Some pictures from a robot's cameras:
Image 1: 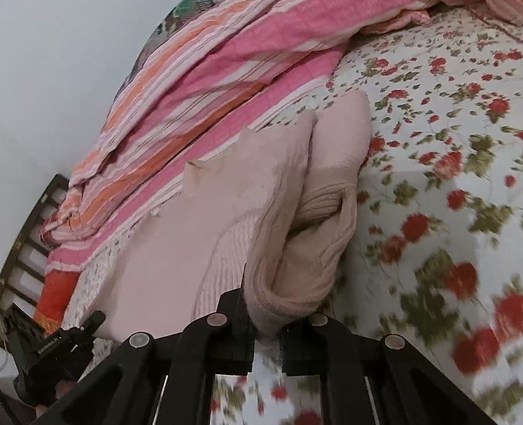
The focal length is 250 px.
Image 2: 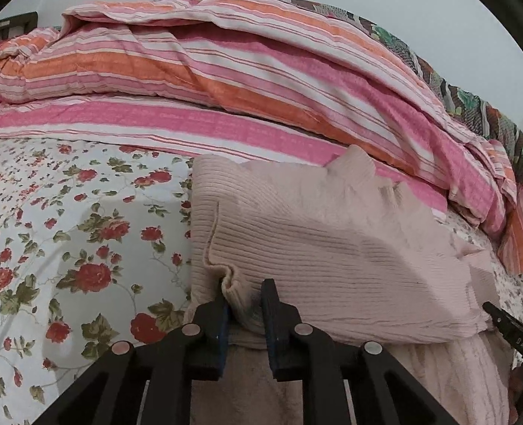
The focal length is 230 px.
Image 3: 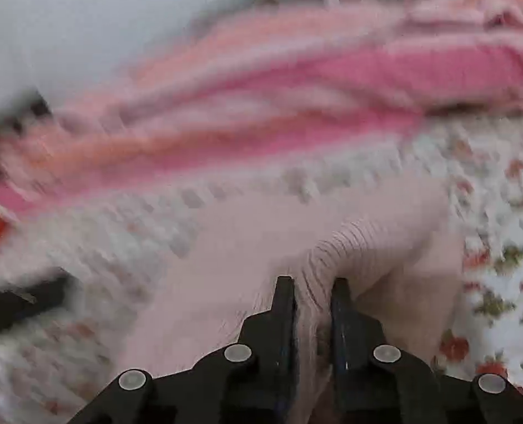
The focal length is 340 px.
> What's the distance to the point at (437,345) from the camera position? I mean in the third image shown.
16.2 cm
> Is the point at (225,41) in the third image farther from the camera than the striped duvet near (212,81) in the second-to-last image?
yes
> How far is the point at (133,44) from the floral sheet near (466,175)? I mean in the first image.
79.3 cm
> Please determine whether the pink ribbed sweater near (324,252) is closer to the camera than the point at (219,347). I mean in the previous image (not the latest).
no
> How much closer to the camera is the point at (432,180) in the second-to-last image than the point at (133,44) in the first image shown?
19.8 cm
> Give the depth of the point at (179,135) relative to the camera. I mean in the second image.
23.9 cm
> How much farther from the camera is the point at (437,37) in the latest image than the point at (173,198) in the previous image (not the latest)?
20.7 cm
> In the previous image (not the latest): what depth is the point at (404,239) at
21.2 cm
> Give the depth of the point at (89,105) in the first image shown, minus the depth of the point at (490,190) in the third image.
43.5 cm
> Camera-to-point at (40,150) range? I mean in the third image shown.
82.3 cm
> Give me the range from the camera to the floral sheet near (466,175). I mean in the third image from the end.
11.0 cm
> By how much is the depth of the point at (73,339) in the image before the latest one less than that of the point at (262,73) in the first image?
29.5 cm
